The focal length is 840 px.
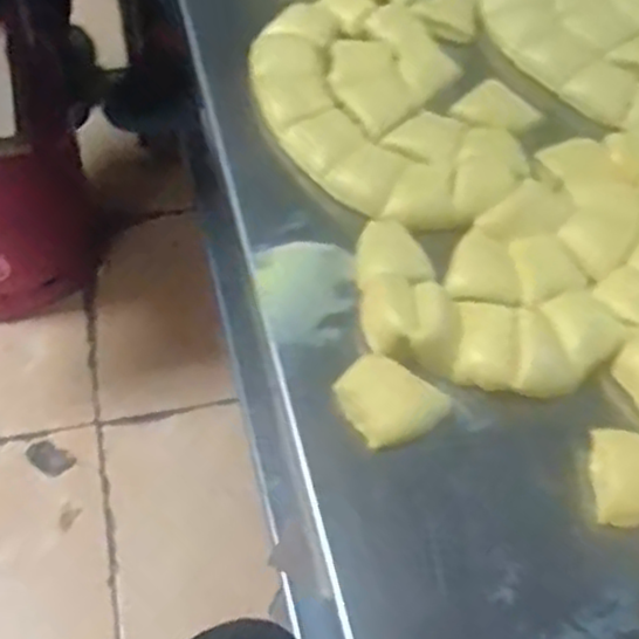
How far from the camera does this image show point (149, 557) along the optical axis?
1.242 metres

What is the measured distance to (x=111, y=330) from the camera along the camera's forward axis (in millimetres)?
1422

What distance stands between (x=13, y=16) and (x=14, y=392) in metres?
0.583

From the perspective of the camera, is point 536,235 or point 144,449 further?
point 144,449

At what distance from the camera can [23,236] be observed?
1382 mm

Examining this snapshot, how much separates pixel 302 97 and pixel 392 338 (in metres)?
0.180

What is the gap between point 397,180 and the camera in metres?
0.483

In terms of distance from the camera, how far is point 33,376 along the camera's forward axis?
136.9 cm

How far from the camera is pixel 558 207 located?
1.551ft

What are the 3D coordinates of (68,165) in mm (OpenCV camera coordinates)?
(-469, -287, 1549)

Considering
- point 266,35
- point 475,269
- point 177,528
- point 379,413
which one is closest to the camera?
point 379,413

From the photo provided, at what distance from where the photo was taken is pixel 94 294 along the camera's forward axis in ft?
4.846

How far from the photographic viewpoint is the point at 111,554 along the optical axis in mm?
1237

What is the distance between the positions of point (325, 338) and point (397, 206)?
0.092 metres

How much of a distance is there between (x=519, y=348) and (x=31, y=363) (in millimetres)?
1131

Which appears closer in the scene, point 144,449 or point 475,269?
point 475,269

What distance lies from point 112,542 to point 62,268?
1.591 ft

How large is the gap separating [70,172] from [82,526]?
2.132ft

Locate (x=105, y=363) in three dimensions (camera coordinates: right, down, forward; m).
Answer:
(-0.352, 0.072, 1.388)

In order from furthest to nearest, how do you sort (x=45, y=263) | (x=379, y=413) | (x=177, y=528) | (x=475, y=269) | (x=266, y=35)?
(x=45, y=263) → (x=177, y=528) → (x=266, y=35) → (x=475, y=269) → (x=379, y=413)

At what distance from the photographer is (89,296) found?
1.483 m

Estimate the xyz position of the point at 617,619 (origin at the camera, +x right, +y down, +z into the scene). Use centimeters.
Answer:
(12.6, 12.7, 36.7)

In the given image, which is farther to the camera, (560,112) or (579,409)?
(560,112)
